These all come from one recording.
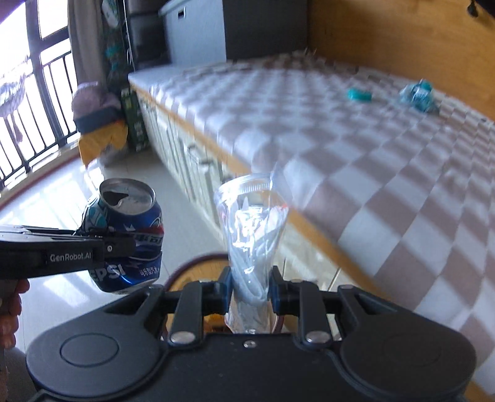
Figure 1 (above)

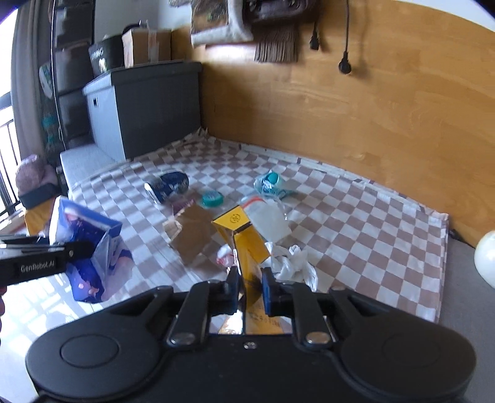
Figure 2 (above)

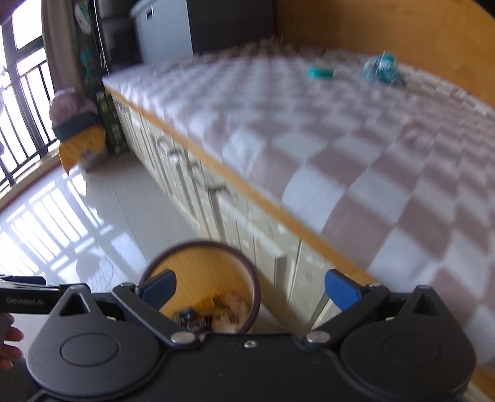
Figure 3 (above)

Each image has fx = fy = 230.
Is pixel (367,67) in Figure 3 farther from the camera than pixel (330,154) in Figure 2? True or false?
False.

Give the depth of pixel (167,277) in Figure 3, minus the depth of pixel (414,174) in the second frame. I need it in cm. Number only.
-35.8

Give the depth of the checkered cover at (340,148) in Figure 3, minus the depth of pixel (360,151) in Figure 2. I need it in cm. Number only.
-37.1

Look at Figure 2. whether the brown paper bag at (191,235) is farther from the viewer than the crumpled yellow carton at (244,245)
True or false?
True.

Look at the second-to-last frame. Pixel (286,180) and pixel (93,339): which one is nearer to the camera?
pixel (93,339)

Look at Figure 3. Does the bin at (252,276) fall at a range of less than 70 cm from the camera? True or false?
True.

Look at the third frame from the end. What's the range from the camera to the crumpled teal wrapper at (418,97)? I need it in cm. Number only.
33.0

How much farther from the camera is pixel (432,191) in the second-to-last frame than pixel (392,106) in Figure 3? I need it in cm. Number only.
18.1

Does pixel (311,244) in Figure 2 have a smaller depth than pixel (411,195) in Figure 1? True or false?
False.

